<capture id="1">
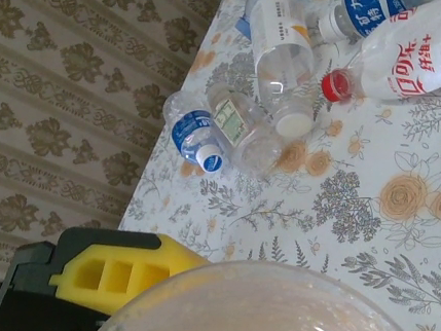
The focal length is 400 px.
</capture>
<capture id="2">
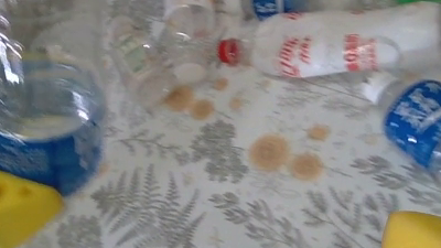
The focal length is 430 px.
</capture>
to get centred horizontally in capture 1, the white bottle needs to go left.
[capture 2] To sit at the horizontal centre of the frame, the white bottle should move left.
